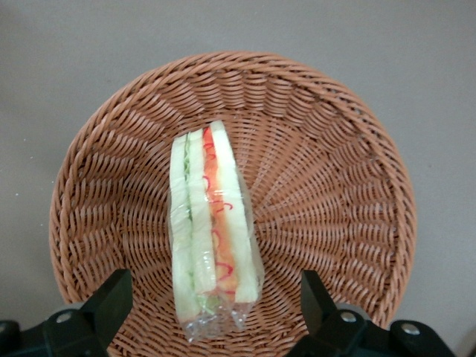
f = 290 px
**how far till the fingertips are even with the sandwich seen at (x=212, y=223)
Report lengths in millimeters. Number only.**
23

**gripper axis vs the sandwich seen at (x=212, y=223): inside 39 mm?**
Yes

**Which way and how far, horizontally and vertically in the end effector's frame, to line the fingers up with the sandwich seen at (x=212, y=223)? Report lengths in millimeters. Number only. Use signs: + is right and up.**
[-5, 23]

